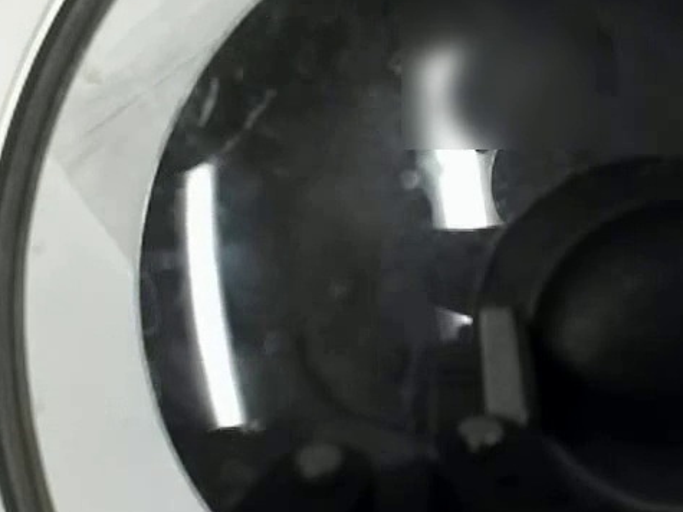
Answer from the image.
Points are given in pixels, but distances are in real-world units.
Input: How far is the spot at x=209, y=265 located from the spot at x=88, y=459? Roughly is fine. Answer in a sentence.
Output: The segment joining the spot at x=209, y=265 and the spot at x=88, y=459 has a length of 11 inches.
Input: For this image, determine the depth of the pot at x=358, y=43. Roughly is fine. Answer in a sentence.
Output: The distance from the camera to the pot at x=358, y=43 is 9 inches.
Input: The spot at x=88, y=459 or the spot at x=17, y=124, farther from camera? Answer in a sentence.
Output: Ranking the spot at x=88, y=459 and the spot at x=17, y=124 by depth, the farther comes out as the spot at x=88, y=459.
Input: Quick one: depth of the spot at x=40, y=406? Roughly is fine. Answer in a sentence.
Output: In camera coordinates, the spot at x=40, y=406 has a depth of 18 inches.
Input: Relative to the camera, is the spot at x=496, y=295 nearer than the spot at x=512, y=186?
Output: Yes
